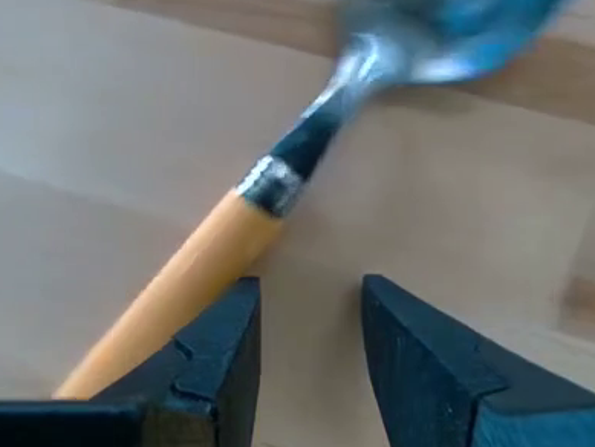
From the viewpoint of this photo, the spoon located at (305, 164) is 10.6cm away.
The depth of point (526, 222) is 11.0cm.
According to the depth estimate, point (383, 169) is 11.1cm from the camera.
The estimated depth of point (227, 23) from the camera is 10.8cm.
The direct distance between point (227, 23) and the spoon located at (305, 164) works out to 3.6cm.
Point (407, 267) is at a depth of 11.4cm.
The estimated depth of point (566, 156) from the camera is 10.7cm.
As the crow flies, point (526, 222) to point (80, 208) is 10.2cm.
